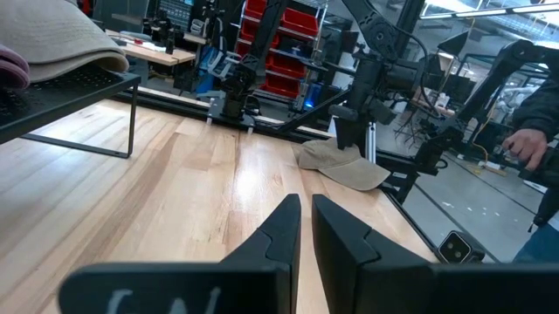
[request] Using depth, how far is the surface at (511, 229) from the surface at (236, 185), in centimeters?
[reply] 370.5
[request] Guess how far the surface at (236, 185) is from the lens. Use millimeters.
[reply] 484
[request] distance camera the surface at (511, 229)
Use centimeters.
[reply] 304.5
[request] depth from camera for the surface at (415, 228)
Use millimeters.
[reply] 522
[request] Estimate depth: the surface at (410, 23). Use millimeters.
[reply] 678
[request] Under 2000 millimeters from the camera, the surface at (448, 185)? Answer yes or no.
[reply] No
